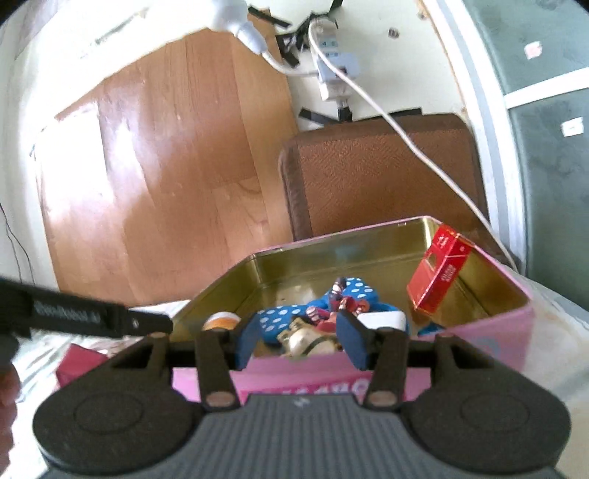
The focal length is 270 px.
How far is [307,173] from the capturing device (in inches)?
17.39

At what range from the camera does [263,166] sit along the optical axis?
0.46 metres

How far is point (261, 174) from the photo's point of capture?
1.514ft

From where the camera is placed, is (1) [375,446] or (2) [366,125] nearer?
(1) [375,446]

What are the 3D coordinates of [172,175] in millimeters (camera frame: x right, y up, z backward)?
(-243, 148, -460)

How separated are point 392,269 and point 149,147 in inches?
19.47

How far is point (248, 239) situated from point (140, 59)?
47.9cm

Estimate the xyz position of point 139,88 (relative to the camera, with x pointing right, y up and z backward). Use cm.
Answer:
(-33.6, 34.4, -41.8)

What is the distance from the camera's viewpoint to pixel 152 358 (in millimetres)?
69

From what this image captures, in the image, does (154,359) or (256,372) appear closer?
(154,359)

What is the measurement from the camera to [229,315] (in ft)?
0.90

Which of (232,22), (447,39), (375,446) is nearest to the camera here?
(375,446)

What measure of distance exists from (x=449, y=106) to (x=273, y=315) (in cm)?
48.3

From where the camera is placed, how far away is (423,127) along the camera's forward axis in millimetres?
406

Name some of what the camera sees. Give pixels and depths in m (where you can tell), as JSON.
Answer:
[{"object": "white cable", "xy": [405, 136]}, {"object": "bell", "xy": [298, 340], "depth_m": 0.222}, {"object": "red box", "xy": [437, 272], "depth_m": 0.246}]

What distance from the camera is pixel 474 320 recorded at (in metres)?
0.23

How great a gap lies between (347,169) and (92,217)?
1.845 ft

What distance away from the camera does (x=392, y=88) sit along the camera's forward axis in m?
0.42
